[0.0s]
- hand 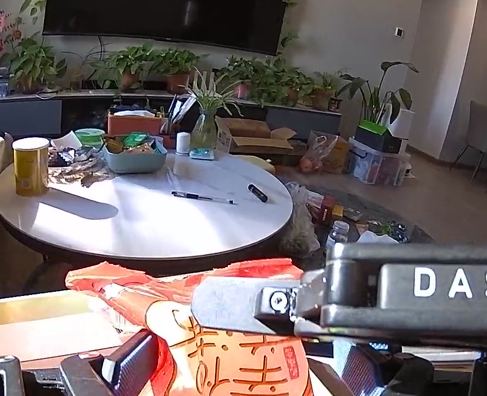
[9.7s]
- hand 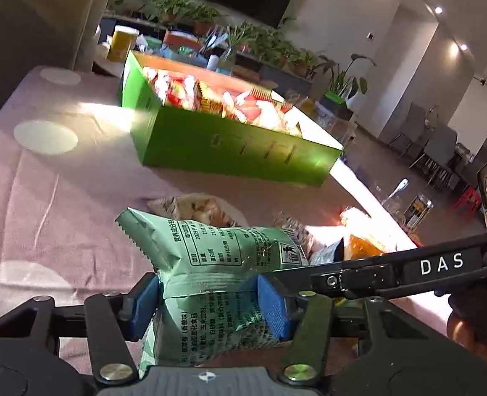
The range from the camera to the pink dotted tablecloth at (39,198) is 0.2m.
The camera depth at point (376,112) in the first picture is 3.0m.
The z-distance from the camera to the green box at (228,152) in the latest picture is 0.3m.
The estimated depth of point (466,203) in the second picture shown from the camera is 4.0m.
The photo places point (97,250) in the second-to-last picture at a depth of 0.6m.
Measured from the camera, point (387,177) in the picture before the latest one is 2.8m away.
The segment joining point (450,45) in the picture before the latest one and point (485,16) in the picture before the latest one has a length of 0.6m.
